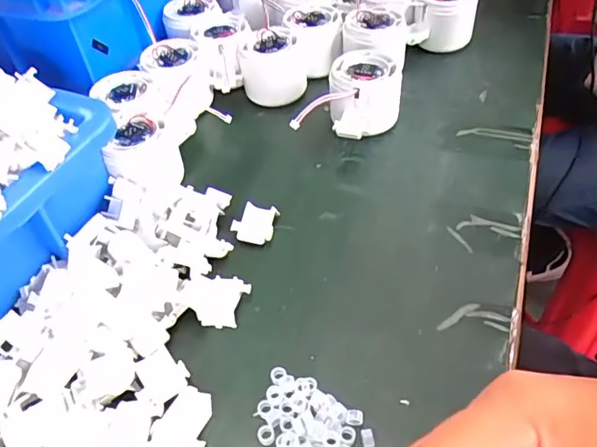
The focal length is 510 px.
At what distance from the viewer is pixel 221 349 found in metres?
0.307

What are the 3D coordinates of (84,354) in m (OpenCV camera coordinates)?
(-0.120, 0.073, 0.287)

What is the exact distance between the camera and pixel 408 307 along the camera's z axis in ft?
1.050

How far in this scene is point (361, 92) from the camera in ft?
1.323

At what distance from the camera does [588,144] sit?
0.669m

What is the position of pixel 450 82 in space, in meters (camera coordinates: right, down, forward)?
(0.142, -0.133, 0.481)

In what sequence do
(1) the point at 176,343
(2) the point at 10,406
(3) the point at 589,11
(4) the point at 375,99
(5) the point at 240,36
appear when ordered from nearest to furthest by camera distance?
(2) the point at 10,406
(1) the point at 176,343
(4) the point at 375,99
(5) the point at 240,36
(3) the point at 589,11

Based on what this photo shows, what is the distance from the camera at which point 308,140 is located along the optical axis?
1.440 feet

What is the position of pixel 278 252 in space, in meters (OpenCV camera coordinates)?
(-0.014, 0.020, 0.354)

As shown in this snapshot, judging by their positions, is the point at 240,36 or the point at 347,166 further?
the point at 240,36

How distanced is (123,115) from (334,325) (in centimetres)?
22.8

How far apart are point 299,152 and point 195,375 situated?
0.698 ft

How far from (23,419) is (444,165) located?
1.075 feet

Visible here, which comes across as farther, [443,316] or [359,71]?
[359,71]

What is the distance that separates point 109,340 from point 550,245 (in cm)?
87.2

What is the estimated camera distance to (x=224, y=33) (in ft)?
1.562

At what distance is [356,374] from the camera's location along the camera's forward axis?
0.290m

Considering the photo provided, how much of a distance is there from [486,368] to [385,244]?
107 mm

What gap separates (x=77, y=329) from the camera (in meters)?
0.288

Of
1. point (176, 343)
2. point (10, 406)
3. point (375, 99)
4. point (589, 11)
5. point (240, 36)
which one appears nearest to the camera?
point (10, 406)

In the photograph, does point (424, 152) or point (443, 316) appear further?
point (424, 152)

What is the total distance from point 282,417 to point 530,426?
141 mm

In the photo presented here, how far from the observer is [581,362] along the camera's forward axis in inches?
17.72
